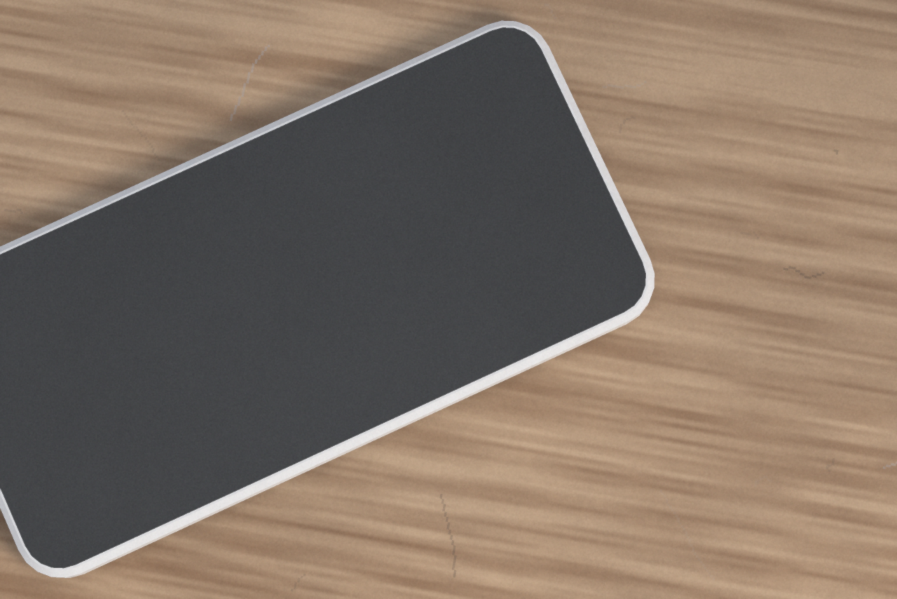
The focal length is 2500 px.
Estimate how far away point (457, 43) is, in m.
0.574
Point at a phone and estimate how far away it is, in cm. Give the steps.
Position in the image: (303, 296)
Endpoints: (216, 148), (354, 449)
Apparent size = sqrt((354 - 216)**2 + (449 - 148)**2) = 331 px
Real size ~ 7.6 cm
Distance = focal length * real size / apparent size = 2500 * 7.6 / 331 = 57.4 cm
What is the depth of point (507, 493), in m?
0.568
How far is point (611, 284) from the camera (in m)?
0.566
